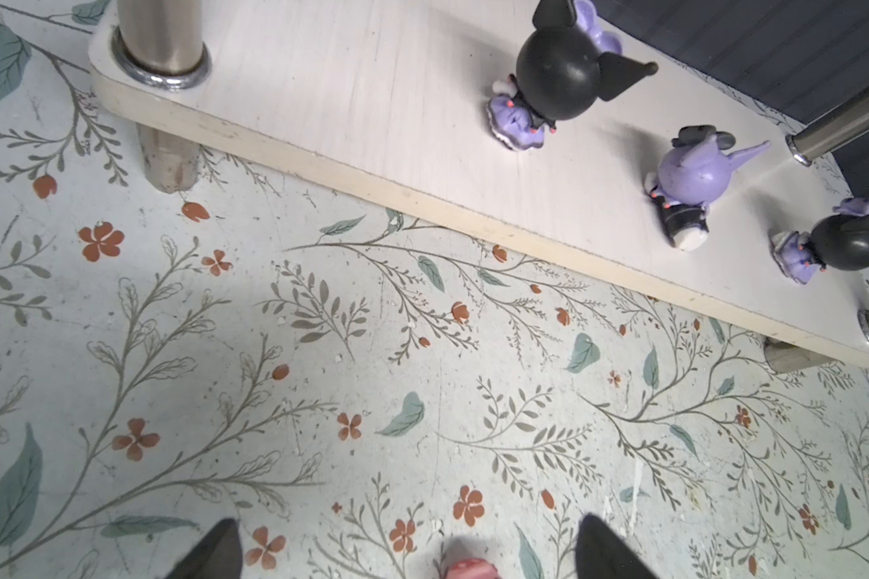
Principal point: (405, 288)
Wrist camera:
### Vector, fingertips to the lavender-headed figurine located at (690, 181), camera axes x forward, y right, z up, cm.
13.3, 14.7, 10.5

